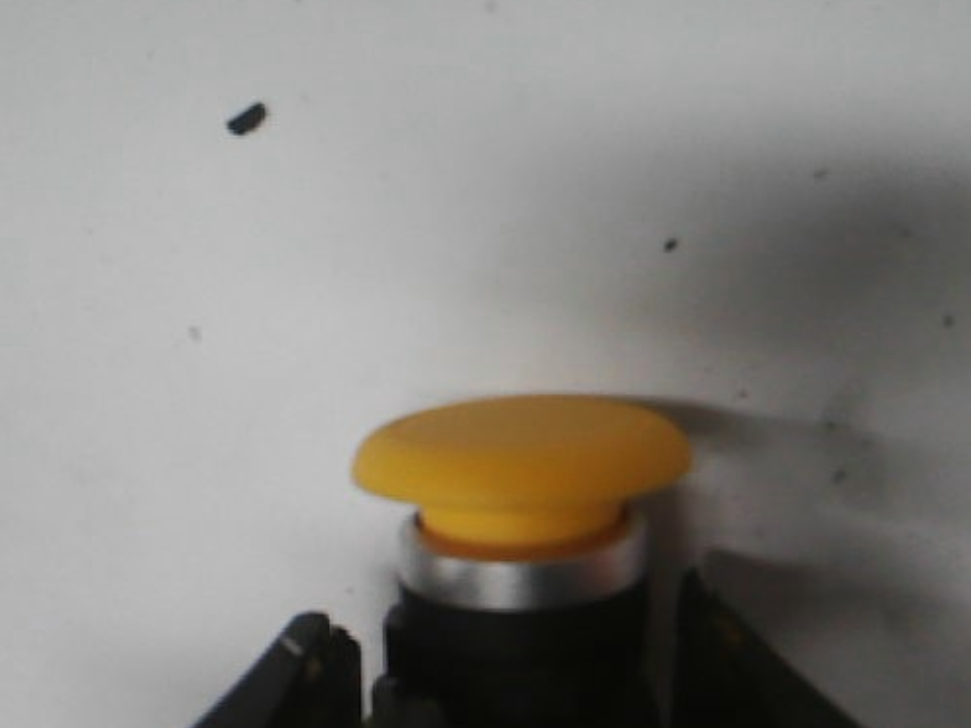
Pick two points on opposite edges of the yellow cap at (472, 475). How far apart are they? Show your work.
True size: about 3.6 cm
Edge pixels: (354, 475), (679, 475)
Apparent size = 679 - 354 = 325 px
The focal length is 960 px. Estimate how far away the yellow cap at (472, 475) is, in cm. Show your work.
Depth = focal length * true size / apparent size = 960 * 3.6 / 325 = 10.6 cm
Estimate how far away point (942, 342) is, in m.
0.115
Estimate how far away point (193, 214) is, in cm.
13.4
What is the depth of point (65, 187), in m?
0.138
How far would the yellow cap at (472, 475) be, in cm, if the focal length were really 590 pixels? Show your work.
Depth = focal length * true size / apparent size = 590 * 3.6 / 325 = 6.5 cm
